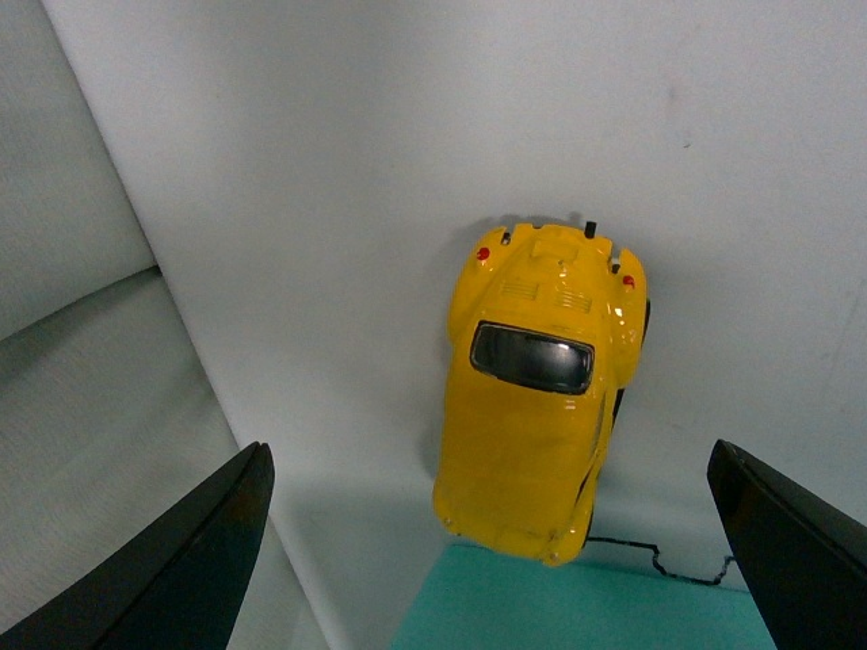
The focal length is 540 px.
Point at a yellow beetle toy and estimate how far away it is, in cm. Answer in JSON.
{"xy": [542, 393], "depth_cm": 11.6}
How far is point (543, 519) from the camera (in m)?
0.131
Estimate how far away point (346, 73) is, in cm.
13.4
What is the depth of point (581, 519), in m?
0.138
